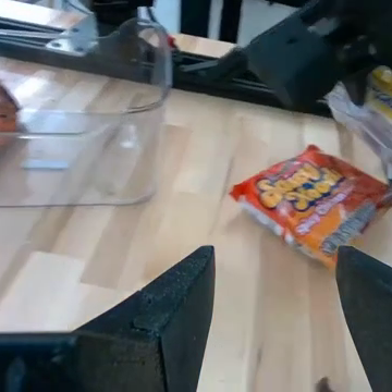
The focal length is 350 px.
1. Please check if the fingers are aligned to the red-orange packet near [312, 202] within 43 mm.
No
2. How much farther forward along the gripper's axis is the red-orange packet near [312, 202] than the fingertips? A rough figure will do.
189 mm
